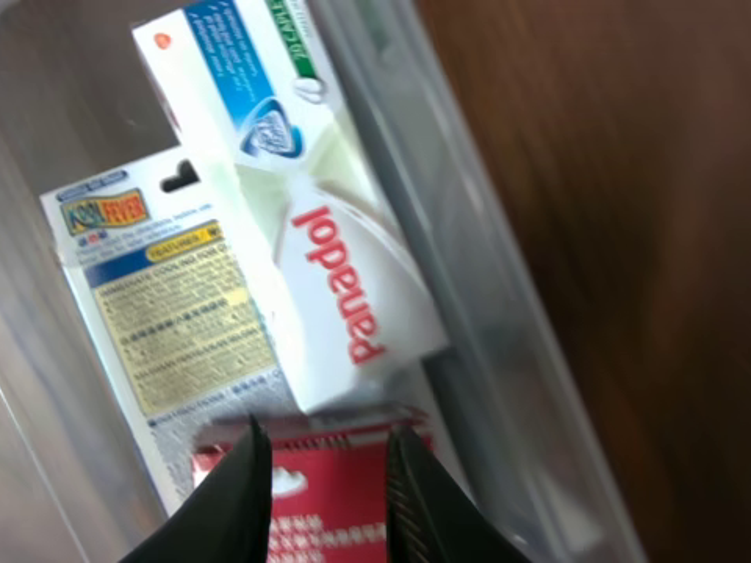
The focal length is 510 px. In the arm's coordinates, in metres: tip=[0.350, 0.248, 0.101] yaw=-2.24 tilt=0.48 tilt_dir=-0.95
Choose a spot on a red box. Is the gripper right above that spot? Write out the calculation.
Red box: pixel (319, 501)
Spot straight below the gripper: (304, 408)
Offset right in the image ≈ 0.004 m
Offset up in the image ≈ -0.025 m
Image right, in the arm's axes = (cos(yaw), sin(yaw)) = (cos(-2.24), sin(-2.24)) = (-0.620, -0.784)
Image up, in the arm's axes = (-sin(yaw), cos(yaw)) = (0.784, -0.620)
Move = offset right × image right + offset up × image up = 0.004 × (-0.620, -0.784) + (-0.025) × (0.784, -0.620) = (-0.022, 0.012) m
New position = tip + move = (0.350, 0.248) + (-0.022, 0.012) = (0.328, 0.260) m
Distance to move = √((-0.022)² + 0.012²) = 0.025 m
Lined up (within 0.02 m)? 0.025 ≥ 0.02, so no
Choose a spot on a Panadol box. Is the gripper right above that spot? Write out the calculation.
Panadol box: pixel (319, 266)
Spot straight below the gripper: (304, 408)
Offset right in the image ≈ 0.005 m
Offset up in the image ≈ 0.041 m
Image right, in the arm's axes = (cos(yaw), sin(yaw)) = (cos(-2.24), sin(-2.24)) = (-0.620, -0.784)
Image up, in the arm's axes = (-sin(yaw), cos(yaw)) = (0.784, -0.620)
Move = offset right × image right + offset up × image up = 0.005 × (-0.620, -0.784) + 0.041 × (0.784, -0.620) = (0.029, -0.029) m
New position = tip + move = (0.350, 0.248) + (0.029, -0.029) = (0.379, 0.219) m
Distance to move = √(0.029² + (-0.029)²) = 0.041 m
Lined up (within 0.02 m)? 0.041 ≥ 0.02, so no
